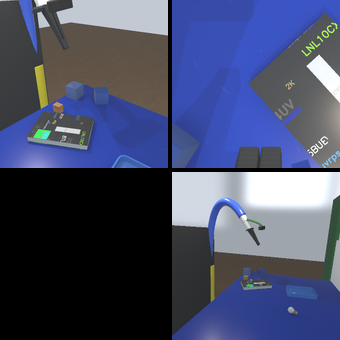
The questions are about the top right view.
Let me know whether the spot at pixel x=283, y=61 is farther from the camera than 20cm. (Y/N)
Y
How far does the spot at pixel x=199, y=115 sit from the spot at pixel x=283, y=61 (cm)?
Straight line: 14.3cm.
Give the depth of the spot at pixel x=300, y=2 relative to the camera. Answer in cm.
I'd estimate 37.8cm.
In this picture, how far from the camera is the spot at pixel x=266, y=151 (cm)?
Around 9.6cm.
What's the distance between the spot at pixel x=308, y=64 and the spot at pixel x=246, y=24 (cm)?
I'd say 10.6cm.
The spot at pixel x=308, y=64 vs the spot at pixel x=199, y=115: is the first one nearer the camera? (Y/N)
Y
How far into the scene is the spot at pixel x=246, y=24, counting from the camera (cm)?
Somewhere near 39.5cm.
